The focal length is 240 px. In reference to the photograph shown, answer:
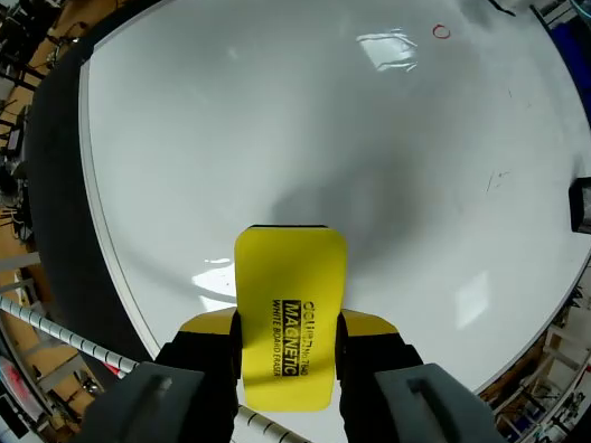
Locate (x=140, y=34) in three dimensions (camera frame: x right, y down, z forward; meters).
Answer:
(-0.161, -0.194, 0.145)

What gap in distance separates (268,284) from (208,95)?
14.5 centimetres

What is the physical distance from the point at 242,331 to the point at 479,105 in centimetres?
26.1

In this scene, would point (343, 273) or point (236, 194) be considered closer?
point (343, 273)

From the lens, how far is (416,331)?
165 mm

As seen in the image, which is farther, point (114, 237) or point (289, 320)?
point (114, 237)

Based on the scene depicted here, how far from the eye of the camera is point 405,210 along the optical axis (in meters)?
0.159

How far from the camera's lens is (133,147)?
15.3 centimetres

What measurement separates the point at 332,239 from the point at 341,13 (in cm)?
20.2

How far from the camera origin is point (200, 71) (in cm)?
15.0

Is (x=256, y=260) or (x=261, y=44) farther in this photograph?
(x=261, y=44)

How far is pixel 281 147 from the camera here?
0.509 ft

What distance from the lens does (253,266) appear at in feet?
0.306

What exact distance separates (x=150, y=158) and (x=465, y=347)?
33.7cm

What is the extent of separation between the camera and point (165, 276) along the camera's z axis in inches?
6.30

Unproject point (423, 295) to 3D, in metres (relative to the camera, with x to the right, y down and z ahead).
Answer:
(0.103, 0.061, 0.163)

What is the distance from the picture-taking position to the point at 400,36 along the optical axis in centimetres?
14.9
